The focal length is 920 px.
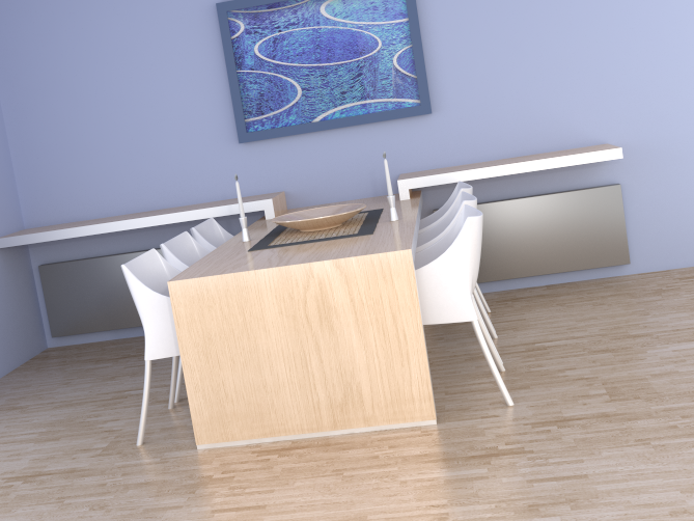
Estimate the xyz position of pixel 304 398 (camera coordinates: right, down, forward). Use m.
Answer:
(-0.17, 0.56, 3.77)

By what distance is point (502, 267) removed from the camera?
5.87m

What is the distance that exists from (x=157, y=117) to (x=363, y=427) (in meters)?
3.05

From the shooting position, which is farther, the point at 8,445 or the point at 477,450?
the point at 8,445

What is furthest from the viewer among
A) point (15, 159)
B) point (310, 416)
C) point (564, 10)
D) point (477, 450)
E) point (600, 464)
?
point (15, 159)

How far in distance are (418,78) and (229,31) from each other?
1238 millimetres

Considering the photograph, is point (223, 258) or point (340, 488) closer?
point (340, 488)

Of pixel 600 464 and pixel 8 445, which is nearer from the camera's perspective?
pixel 600 464

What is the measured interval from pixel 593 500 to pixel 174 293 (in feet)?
5.90

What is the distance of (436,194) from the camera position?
591 centimetres

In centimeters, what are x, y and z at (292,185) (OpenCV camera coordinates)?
(-36, -49, 599)

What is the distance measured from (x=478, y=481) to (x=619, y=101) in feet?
10.9

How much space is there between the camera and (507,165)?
5383 mm

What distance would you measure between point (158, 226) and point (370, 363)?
284 cm

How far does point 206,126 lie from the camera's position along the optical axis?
598cm

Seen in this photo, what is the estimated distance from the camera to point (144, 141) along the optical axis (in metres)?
6.04

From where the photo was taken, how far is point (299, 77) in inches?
228

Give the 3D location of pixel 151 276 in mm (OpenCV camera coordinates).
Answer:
(-915, 75, 4294)

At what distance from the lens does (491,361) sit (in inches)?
150

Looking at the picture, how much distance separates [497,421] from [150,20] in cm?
364

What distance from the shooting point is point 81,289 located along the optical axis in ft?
20.2

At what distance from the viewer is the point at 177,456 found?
12.5ft

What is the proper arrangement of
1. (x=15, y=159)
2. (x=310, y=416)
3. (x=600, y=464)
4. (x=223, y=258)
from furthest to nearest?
1. (x=15, y=159)
2. (x=223, y=258)
3. (x=310, y=416)
4. (x=600, y=464)
